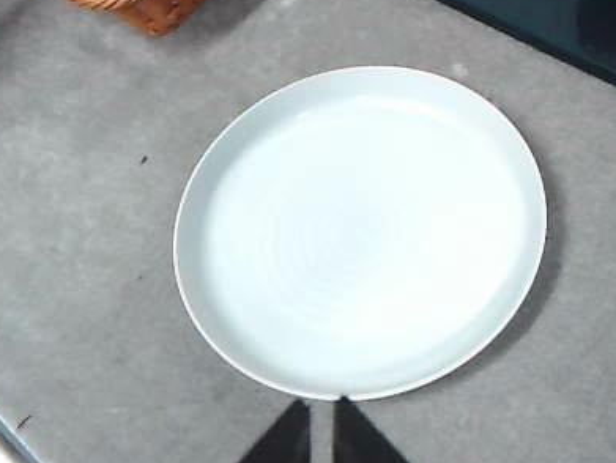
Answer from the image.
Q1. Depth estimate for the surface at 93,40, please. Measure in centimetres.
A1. 47.9 centimetres

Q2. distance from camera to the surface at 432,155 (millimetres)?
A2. 375 millimetres

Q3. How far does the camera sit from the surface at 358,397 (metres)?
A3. 0.315 metres

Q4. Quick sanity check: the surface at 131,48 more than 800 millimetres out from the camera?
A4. no

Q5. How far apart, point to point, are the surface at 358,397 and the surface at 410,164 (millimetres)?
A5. 130 millimetres

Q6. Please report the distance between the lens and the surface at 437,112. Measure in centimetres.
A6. 38.3 centimetres

